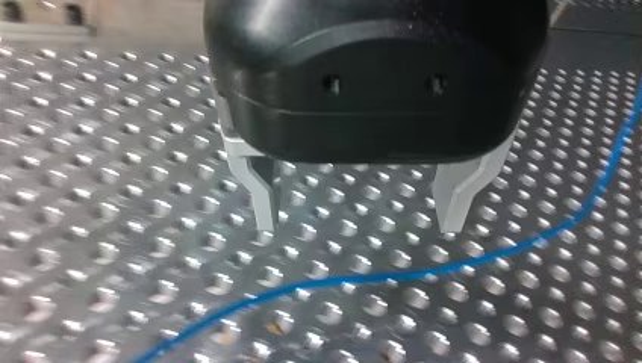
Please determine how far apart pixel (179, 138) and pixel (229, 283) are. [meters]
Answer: They're about 0.084 meters apart.
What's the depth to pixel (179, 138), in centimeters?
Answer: Estimated at 22.4 centimeters.
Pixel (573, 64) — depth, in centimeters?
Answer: Depth: 38.0 centimeters.
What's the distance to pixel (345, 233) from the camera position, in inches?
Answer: About 8.2 inches from the camera.
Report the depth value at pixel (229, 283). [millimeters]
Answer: 179 millimeters.
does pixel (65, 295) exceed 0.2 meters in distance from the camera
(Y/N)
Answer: N
